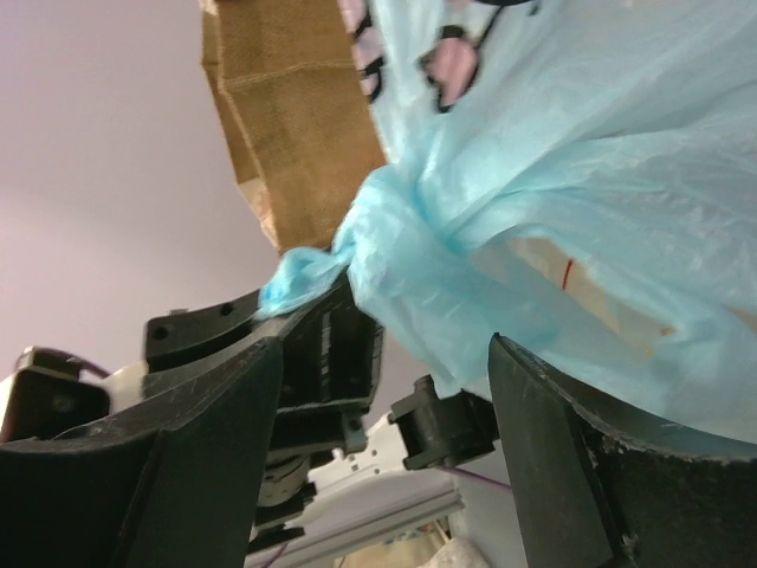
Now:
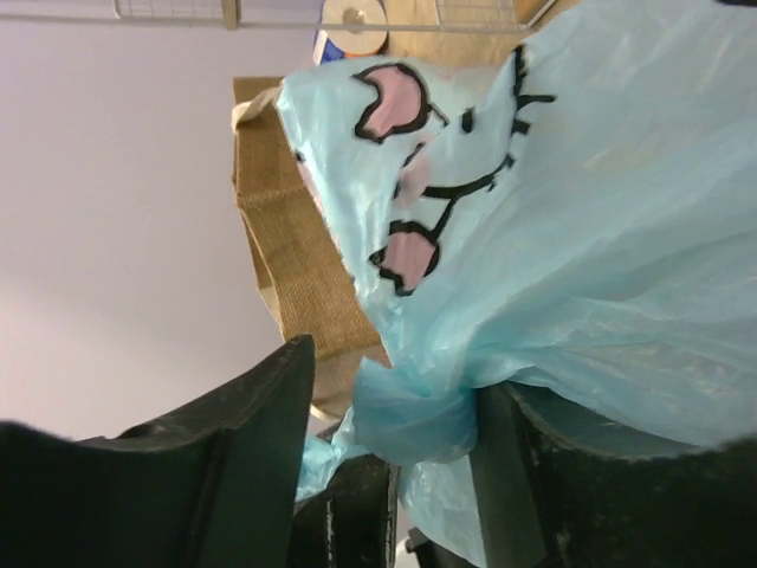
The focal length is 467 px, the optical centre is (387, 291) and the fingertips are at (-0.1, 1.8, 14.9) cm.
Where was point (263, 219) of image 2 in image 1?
[249, 105]
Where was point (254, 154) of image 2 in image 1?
[236, 31]
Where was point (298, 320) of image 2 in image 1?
[288, 211]
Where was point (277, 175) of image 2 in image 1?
[261, 57]
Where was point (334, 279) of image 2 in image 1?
[322, 170]
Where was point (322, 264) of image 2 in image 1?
[310, 154]
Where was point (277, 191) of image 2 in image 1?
[264, 73]
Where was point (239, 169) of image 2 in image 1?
[221, 49]
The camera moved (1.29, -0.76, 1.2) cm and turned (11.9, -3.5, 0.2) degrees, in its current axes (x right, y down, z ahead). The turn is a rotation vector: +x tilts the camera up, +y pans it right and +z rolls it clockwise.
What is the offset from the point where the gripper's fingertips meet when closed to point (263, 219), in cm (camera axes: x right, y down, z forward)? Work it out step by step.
Same point in image 1: (249, 105)
Lens distortion: small
Without the rotation = (249, 105) rotated by (-11.9, 3.5, -0.2) degrees = (286, 213)
Disparity in x = 286 - 263 = 23 px
Pixels from centre = 286 - 387 = -101 px
Depth = (focal length × move right - pixels from centre × move ahead) / disparity = (467 × 1.29 - (-101) × 1.2) / 23 = (602.43 - (-121.2)) / 23 = 723.63 / 23 = 31.5 cm
Right of the camera = (x - centre x) × depth / focal length = (263 - 387) × 31.5 / 467 = -8.4 cm
Down from the camera = (y - centre y) × depth / focal length = (219 - 291) × 31.5 / 467 = -4.9 cm
Offset = (right, down, depth) - fingertips = (-8.4, -4.9, 31.5) - (-0.1, 1.8, 14.9) = (-8.3, -6.7, 16.6) cm
Between the fingers? no
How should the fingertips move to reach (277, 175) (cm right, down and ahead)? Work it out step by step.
Same point in image 1: (261, 57)
Lens distortion: small
Without the rotation = (261, 57) rotated by (-11.9, 3.5, -0.2) degrees = (299, 171)
Disparity in x = 299 - 277 = 22 px
Pixels from centre = 299 - 387 = -88 px
Depth = (focal length × move right - pixels from centre × move ahead) / disparity = (467 × 1.29 - (-88) × 1.2) / 22 = (602.43 - (-105.6)) / 22 = 708.03 / 22 = 32.2 cm
Right of the camera = (x - centre x) × depth / focal length = (277 - 387) × 32.2 / 467 = -7.6 cm
Down from the camera = (y - centre y) × depth / focal length = (175 - 291) × 32.2 / 467 = -8.0 cm
Offset = (right, down, depth) - fingertips = (-7.6, -8.0, 32.2) - (-0.1, 1.8, 14.9) = (-7.5, -9.8, 17.3) cm
Between the fingers? no
